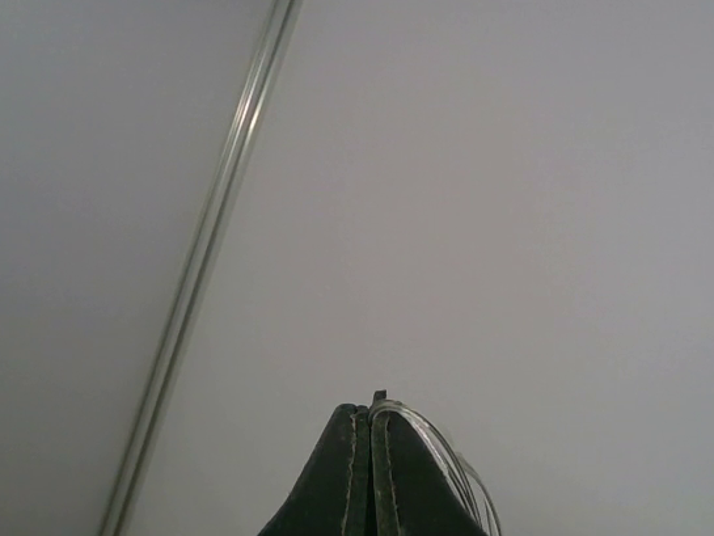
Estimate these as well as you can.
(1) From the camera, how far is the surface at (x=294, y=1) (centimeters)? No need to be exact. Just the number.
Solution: 71
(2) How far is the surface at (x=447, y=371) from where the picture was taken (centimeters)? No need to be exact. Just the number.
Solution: 42
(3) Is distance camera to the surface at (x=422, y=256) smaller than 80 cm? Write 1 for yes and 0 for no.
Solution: 1
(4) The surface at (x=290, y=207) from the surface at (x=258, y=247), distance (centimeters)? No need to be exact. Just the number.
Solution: 7
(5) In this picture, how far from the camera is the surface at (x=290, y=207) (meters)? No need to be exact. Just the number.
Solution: 0.61
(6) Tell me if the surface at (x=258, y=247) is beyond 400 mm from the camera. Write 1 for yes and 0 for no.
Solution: 1
